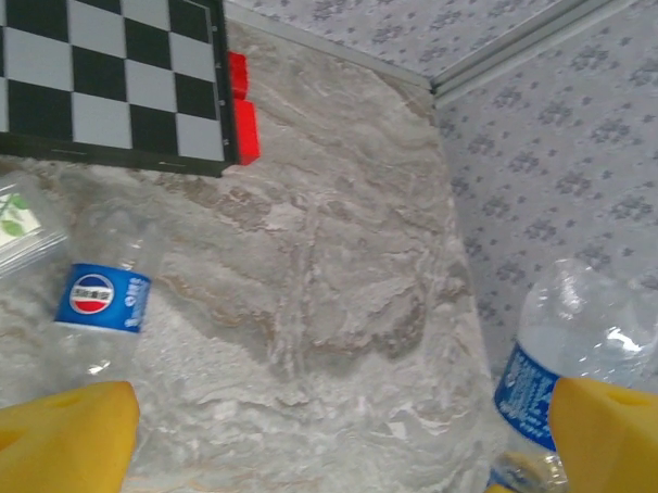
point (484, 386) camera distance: 65 cm
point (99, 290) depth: 29 cm
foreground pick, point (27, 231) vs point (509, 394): point (509, 394)
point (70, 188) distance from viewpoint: 34 cm
